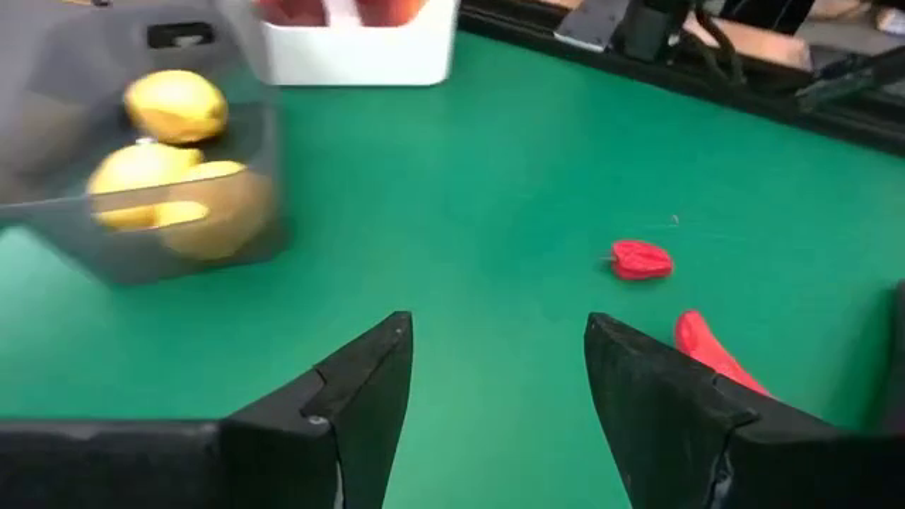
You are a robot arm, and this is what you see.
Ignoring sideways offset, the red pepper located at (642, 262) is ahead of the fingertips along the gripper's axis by 185 mm.
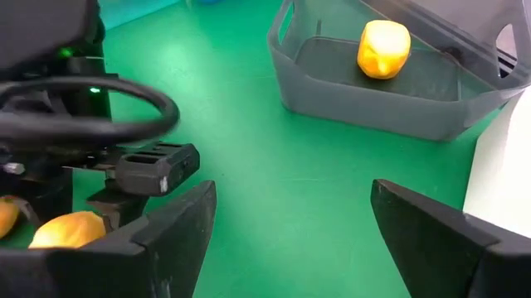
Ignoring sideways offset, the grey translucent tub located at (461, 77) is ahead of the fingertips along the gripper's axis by 213 mm.
